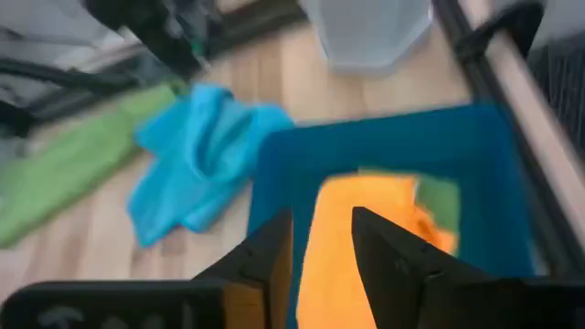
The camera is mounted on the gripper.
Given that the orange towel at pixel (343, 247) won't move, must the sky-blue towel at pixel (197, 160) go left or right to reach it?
right

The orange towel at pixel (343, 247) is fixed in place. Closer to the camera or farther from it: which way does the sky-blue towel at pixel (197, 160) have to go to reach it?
closer

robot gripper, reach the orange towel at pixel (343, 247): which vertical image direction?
down

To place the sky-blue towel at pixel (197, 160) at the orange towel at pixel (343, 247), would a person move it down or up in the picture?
down

